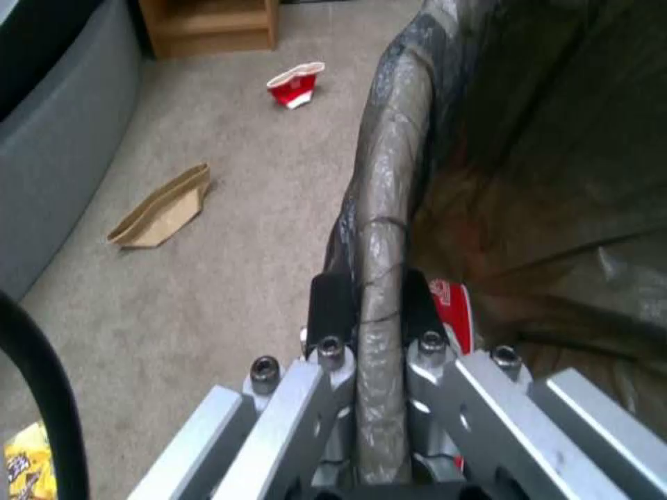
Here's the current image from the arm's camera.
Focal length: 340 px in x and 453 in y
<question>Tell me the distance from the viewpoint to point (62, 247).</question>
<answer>Looks like 68.8 cm.</answer>
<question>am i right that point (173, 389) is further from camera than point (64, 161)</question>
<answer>nope</answer>
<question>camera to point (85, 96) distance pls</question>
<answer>The camera is 73.3 cm from point (85, 96).</answer>
